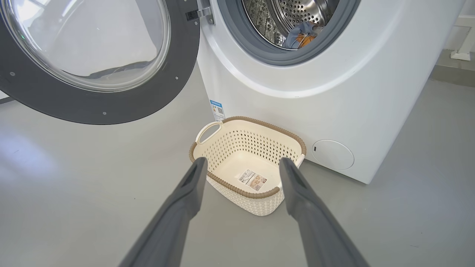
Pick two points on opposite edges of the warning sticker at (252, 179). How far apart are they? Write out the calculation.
Real span ≈ 7.1 cm
Endpoints: (242, 174), (263, 185)
Apparent span = √((263 − 242)² + (185 − 174)²) = 24 px
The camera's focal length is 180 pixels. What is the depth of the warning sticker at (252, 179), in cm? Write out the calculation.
Depth = focal length × real span ÷ apparent span = 180 × 7.1 ÷ 24 = 53.2 cm
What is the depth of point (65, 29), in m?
0.304
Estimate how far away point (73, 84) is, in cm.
35.8
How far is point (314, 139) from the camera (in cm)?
47.8
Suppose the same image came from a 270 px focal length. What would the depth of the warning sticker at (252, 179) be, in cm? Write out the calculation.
Depth = focal length × real span ÷ apparent span = 270 × 7.1 ÷ 24 = 79.9 cm
